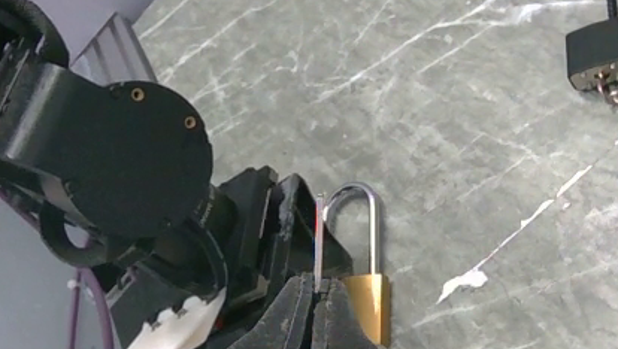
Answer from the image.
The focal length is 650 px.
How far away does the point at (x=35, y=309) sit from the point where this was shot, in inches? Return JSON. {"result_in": 24.9}
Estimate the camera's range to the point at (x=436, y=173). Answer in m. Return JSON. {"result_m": 0.411}
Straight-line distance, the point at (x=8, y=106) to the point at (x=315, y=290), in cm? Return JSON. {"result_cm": 16.6}
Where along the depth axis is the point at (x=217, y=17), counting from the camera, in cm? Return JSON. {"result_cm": 64.0}
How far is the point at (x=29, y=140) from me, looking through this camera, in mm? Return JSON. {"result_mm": 213}
